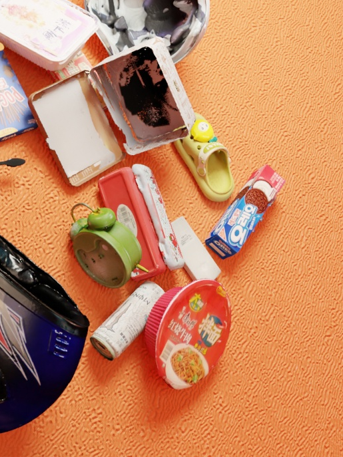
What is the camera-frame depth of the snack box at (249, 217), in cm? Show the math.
Edges: (274, 171), (216, 253)
Actual size parallel to the image plane ≈ 20.0 cm
Size in pixels = √((274 - 216)² + (253 - 171)²) = 100 px
Focal length ≈ 610 px
Distance = focal length · actual size / size in pixels = 610 · 20.0 / 100 = 122.0 cm
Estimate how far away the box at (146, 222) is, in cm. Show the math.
Edges: (119, 168), (160, 274)
Actual size parallel to the image plane ≈ 20.5 cm
Size in pixels = √((160 - 119)² + (274 - 168)²) = 114 px
Distance = focal length · actual size / size in pixels = 610 · 20.5 / 114 = 109.7 cm
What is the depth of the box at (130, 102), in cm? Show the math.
Edges: (46, 142), (180, 80)
Actual size parallel to the image plane ≈ 26.3 cm
Size in pixels = √((180 - 46)² + (142 - 80)²) = 148 px
Distance = focal length · actual size / size in pixels = 610 · 26.3 / 148 = 108.4 cm
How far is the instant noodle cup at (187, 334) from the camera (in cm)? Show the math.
Edges: (187, 284), (187, 388)
Actual size parallel to the image plane ≈ 17.9 cm
Size in pixels = 388 - 284 = 104 px
Distance = focal length · actual size / size in pixels = 610 · 17.9 / 104 = 105.0 cm
